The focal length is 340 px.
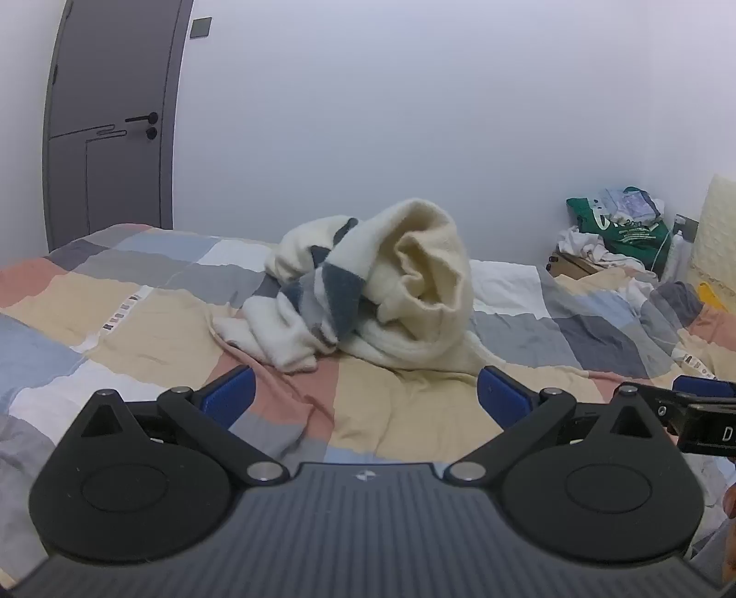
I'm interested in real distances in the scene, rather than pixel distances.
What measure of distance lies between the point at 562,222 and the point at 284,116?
1236mm

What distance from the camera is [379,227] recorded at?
456 millimetres

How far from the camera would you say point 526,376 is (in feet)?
1.534

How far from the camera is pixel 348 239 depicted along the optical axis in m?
0.468

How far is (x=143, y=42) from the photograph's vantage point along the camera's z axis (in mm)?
962

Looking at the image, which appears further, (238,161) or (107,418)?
(238,161)

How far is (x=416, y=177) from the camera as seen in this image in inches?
48.61

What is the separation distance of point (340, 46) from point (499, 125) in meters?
0.688

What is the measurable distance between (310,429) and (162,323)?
307mm

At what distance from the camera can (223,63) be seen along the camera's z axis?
41.29 inches

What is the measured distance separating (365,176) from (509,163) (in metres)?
0.580

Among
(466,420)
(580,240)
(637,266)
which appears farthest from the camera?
(580,240)

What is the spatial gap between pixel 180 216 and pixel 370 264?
4.007 feet

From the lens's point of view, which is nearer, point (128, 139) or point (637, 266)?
point (637, 266)

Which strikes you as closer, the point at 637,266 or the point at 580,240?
the point at 637,266

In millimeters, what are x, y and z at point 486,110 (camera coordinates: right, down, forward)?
(465, -700, 1118)

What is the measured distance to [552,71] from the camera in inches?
40.04

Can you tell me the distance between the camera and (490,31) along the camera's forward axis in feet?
3.198

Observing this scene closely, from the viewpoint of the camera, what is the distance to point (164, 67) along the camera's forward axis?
3.380 feet

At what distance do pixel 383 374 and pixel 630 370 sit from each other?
0.481 m

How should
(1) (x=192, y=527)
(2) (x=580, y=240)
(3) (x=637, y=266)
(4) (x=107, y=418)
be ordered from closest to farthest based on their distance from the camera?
(1) (x=192, y=527) → (4) (x=107, y=418) → (3) (x=637, y=266) → (2) (x=580, y=240)

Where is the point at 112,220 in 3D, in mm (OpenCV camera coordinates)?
(-1251, -347, 1293)

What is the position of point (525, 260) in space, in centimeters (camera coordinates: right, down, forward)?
(68.7, -13.2, 135.0)
